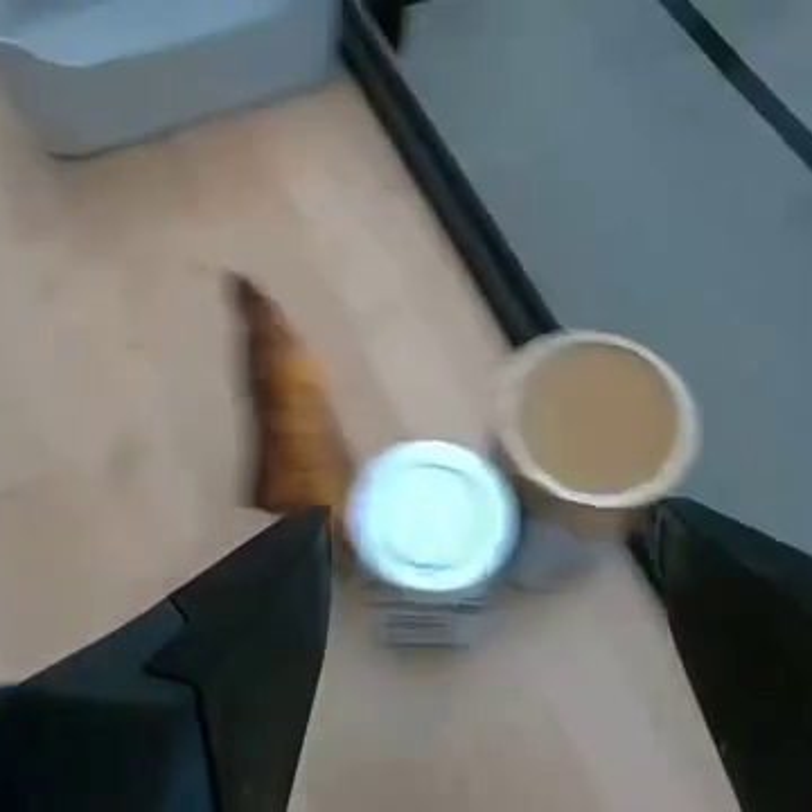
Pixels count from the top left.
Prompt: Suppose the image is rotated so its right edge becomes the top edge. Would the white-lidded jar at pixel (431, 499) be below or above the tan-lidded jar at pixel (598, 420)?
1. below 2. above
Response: 1

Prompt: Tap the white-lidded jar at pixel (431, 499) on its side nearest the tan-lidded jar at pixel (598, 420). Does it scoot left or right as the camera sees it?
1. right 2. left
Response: 2

